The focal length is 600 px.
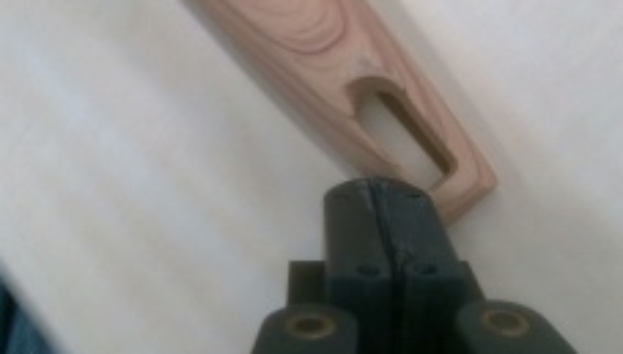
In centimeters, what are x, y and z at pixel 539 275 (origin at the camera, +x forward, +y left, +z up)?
(11.4, -4.4, -1.9)

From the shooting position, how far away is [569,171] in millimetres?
111

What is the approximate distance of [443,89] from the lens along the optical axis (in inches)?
4.48

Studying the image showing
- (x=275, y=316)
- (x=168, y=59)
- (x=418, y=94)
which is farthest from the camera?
(x=168, y=59)

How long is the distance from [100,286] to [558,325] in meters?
0.10

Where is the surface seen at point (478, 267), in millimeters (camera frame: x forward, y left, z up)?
(113, -32, -17)

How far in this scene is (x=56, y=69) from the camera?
5.25 inches

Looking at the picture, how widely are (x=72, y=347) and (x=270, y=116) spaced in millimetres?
73

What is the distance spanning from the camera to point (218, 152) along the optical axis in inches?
4.99

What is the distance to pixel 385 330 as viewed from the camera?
0.247ft

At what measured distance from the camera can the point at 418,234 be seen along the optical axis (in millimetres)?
82

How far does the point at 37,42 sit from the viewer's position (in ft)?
0.44

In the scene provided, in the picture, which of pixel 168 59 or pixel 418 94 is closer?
pixel 418 94

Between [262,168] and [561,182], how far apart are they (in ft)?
0.19

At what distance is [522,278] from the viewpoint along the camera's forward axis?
115 mm

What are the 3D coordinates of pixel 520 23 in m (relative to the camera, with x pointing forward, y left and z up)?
(0.111, -0.039, 0.029)

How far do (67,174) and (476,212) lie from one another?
90 millimetres

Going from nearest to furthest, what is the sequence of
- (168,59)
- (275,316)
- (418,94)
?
(275,316), (418,94), (168,59)

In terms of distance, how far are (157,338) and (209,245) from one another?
0.082 ft

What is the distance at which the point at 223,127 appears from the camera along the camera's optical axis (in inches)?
4.96

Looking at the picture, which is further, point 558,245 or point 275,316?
point 558,245

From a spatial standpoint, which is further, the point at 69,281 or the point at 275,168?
the point at 69,281

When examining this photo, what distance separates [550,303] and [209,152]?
75 mm
